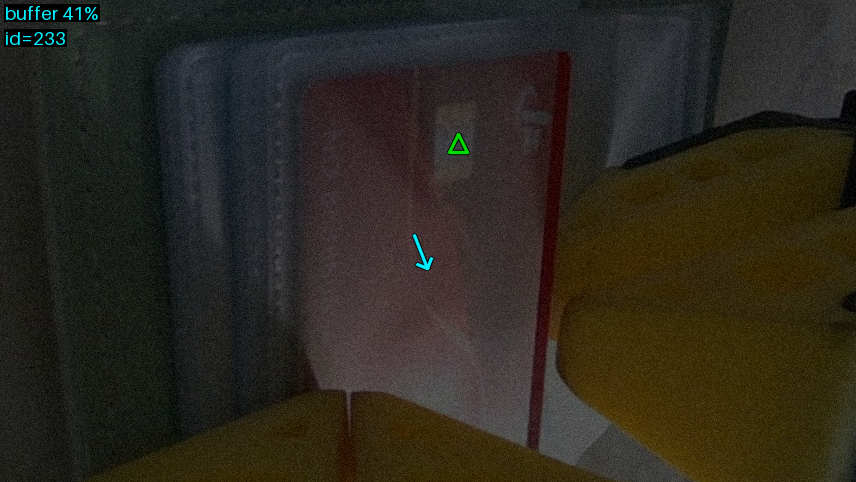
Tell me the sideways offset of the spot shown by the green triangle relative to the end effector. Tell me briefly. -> I'd say 0.6 in right.
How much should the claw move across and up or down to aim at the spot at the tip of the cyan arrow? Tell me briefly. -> Correction is 0.4 in right and 0.6 in up.
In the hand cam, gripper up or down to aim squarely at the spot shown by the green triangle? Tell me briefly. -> That's a move up.
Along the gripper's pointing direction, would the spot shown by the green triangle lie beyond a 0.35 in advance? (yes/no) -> yes
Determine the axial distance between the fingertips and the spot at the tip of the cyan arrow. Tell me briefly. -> Still 0.5 in.
